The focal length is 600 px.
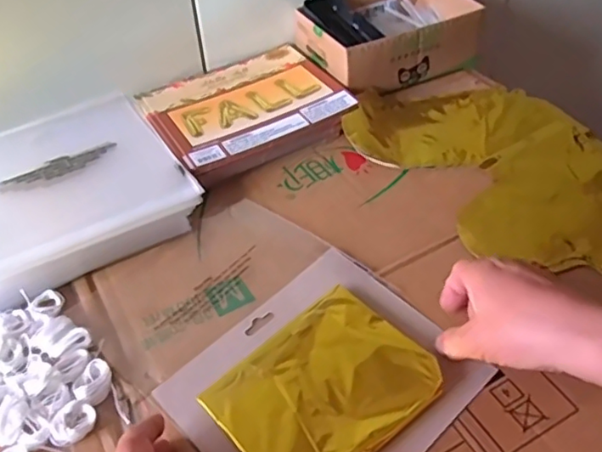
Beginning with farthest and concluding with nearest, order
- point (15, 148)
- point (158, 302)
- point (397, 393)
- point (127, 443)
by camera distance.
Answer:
point (15, 148) → point (158, 302) → point (397, 393) → point (127, 443)

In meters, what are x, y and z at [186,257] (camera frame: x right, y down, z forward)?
(-0.103, 0.028, 0.533)

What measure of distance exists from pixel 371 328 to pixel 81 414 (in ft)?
0.72

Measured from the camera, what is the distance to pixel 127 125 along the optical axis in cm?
63.7

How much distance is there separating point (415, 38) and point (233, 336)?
1.311 ft

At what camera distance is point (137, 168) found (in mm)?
576

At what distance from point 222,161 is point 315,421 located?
11.02 inches

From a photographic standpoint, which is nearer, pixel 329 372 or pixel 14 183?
pixel 329 372

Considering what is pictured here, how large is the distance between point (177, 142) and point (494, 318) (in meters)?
0.36

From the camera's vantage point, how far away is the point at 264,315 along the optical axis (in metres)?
0.48

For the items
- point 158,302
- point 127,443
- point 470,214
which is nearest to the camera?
point 127,443

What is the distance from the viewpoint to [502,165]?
0.60 m

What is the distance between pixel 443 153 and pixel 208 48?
0.996 ft

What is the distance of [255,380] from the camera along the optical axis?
0.43 meters

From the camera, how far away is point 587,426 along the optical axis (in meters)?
0.42

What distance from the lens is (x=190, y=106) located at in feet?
2.16

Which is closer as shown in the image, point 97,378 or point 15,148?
point 97,378

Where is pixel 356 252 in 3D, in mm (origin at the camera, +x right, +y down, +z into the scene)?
(48, 23, 524)

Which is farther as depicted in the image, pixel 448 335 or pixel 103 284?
pixel 103 284

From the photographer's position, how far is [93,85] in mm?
724

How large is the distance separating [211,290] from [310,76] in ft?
1.00

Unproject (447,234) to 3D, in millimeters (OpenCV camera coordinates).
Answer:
(128, 8, 533)

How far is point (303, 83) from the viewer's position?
681 mm
